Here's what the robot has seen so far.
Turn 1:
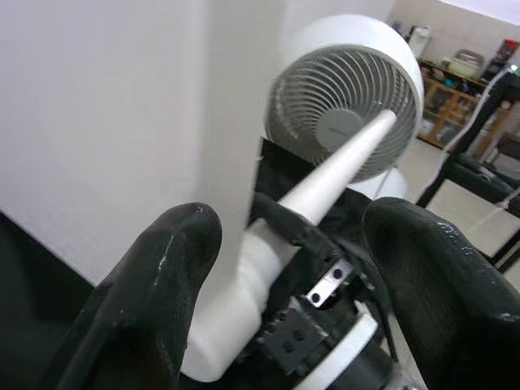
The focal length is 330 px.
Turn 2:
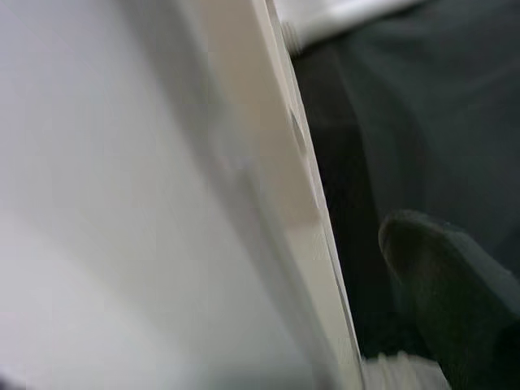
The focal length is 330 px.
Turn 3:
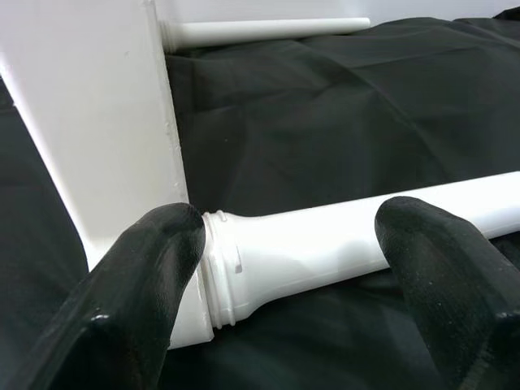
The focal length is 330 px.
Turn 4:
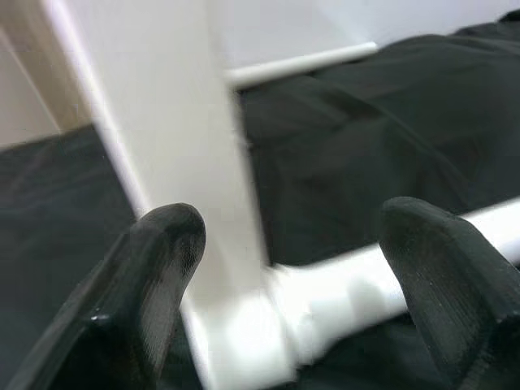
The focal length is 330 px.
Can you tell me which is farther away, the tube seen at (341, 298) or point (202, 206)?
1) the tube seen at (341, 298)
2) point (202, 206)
1

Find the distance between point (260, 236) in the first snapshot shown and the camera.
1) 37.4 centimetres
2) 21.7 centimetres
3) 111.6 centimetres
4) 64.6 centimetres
2

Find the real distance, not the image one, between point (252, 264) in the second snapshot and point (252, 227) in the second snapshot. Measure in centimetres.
0.9 centimetres

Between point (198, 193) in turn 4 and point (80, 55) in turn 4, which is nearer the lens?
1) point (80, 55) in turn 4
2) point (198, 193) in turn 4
1

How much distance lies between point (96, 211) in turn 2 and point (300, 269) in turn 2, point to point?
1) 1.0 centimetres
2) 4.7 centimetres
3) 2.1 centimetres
2

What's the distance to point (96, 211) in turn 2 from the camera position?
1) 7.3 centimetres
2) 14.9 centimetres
1

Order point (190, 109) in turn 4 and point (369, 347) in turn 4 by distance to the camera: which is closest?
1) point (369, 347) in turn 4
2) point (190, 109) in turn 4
2

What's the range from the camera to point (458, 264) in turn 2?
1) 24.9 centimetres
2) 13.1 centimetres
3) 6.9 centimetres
3

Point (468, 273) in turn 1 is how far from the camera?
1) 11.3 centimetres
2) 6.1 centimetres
2

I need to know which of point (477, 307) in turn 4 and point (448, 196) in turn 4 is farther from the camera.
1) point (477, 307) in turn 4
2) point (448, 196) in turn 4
2

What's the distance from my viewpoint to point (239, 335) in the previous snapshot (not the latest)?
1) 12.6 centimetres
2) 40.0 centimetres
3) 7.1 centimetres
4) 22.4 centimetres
1

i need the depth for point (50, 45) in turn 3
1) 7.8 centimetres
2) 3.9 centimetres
1

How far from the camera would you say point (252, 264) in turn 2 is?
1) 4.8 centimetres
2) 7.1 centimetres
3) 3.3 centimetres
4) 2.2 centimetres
2

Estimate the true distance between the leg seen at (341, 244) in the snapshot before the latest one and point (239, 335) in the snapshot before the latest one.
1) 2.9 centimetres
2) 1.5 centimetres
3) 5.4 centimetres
3

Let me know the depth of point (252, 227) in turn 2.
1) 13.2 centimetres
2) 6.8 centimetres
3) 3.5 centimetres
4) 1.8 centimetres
2

